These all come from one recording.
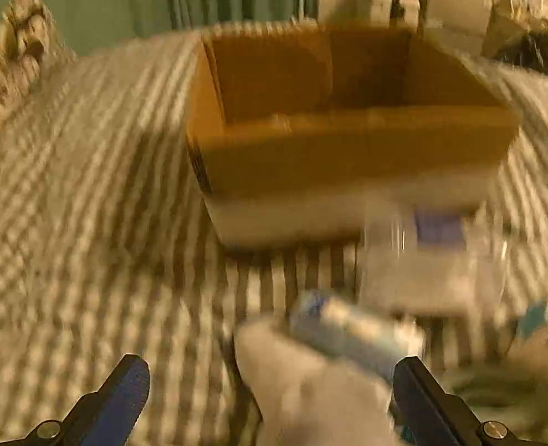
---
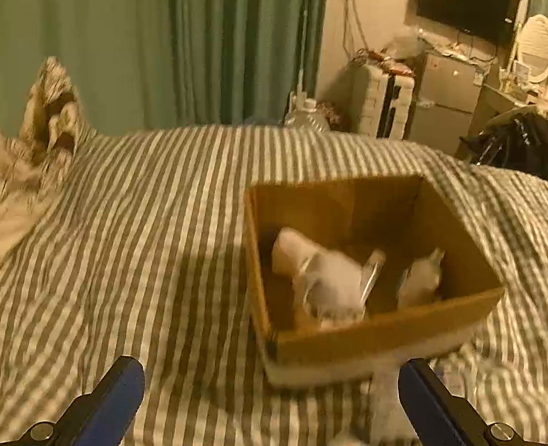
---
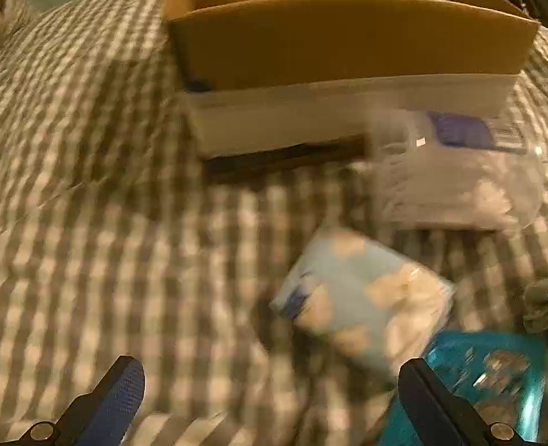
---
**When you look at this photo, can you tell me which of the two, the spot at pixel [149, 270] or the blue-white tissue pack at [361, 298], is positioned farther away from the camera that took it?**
the spot at pixel [149, 270]

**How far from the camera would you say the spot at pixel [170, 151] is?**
8.5 in

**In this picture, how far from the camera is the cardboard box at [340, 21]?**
4.9 in

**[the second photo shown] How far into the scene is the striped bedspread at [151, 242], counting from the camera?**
15.7 in

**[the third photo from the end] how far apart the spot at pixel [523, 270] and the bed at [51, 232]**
15.0 in

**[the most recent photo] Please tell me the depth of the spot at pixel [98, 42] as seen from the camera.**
11.5 in

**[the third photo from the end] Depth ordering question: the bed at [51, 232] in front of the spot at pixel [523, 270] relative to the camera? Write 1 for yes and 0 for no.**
0

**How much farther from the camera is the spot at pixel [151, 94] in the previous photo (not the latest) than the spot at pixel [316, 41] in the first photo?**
50.3 in

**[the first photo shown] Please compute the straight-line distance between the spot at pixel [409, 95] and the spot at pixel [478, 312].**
9.3 in

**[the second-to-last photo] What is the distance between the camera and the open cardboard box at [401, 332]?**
9.1 in

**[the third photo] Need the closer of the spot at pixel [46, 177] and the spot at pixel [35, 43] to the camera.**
the spot at pixel [46, 177]

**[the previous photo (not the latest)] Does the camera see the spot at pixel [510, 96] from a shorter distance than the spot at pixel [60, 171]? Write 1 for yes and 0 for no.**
0

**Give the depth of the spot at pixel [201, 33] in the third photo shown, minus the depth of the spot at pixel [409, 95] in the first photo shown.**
-7.9 in

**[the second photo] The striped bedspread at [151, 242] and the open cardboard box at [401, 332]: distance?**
11.9 in

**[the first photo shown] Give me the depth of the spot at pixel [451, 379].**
6.5 in

